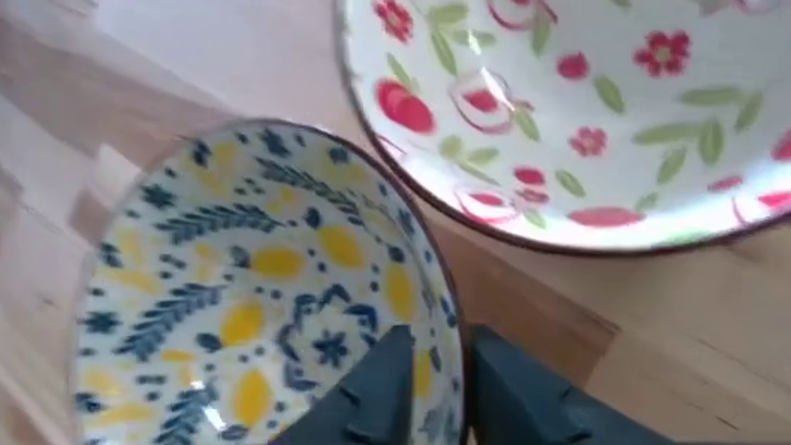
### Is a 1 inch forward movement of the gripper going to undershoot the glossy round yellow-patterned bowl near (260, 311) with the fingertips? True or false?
True

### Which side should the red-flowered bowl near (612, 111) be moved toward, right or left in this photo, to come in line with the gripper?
left

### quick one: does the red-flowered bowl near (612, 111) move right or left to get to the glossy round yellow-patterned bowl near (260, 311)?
left

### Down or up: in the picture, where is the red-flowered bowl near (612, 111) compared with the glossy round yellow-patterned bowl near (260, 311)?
up

